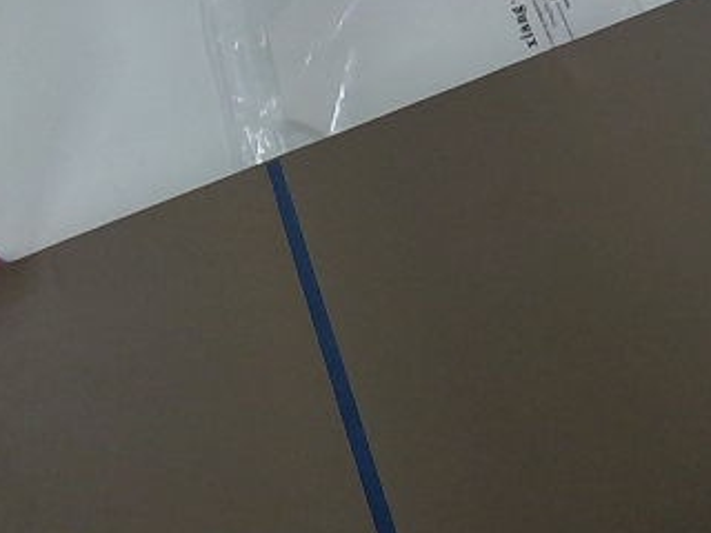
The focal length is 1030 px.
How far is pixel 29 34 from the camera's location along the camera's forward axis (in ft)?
3.168

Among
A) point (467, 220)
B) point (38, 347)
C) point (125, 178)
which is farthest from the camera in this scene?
point (125, 178)

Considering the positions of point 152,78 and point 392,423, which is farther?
point 152,78

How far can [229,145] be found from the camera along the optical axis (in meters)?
0.847

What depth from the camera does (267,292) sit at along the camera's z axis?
65.8 cm

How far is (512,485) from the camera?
56.2 centimetres

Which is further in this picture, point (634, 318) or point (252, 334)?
point (252, 334)

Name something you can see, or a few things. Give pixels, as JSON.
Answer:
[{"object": "clear plastic bag", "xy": [396, 25]}]

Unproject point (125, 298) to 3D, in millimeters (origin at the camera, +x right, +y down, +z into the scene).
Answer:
(-144, 20, 684)

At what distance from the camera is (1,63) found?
37.64 inches

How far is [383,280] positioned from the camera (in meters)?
0.639

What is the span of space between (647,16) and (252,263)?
31.0cm

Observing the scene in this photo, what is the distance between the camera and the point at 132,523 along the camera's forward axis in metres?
0.615

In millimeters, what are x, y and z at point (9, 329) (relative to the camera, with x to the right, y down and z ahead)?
(-218, 39, 697)

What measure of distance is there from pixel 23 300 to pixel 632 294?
0.390 meters

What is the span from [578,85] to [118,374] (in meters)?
0.343

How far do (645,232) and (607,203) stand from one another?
30 mm

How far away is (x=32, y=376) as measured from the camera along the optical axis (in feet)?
2.218
